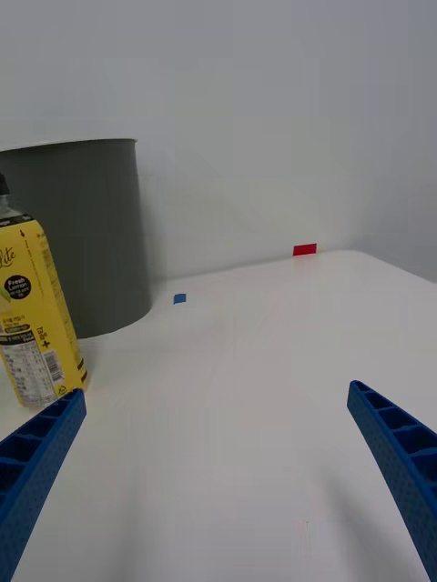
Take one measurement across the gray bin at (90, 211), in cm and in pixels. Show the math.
Actual span ≈ 22.7 cm
Opposite edges: (66, 143), (85, 337)
Span in pixels = √((85 - 66)² + (337 - 143)²) = 195 px
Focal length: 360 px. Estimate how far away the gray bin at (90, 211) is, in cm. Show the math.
Depth = focal length × actual span / span in pixels = 360 × 22.7 / 195 = 41.9 cm
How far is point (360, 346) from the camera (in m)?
0.347
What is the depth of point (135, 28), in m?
0.502
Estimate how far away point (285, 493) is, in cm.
21.0
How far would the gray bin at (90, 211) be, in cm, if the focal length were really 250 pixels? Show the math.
Depth = focal length × actual span / span in pixels = 250 × 22.7 / 195 = 29.1 cm
